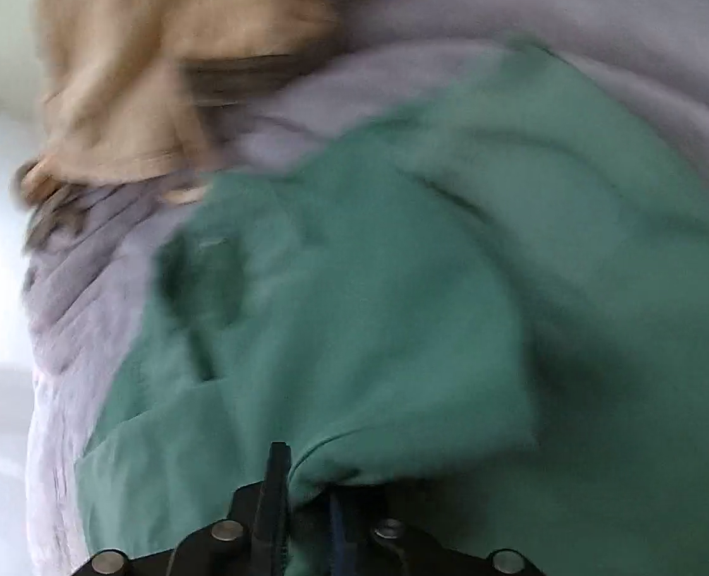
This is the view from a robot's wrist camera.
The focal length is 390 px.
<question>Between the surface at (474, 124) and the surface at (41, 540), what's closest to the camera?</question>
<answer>The surface at (474, 124).</answer>
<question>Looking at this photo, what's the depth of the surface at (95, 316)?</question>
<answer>Approximately 422 mm.</answer>
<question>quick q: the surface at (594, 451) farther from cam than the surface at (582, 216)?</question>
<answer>No.</answer>
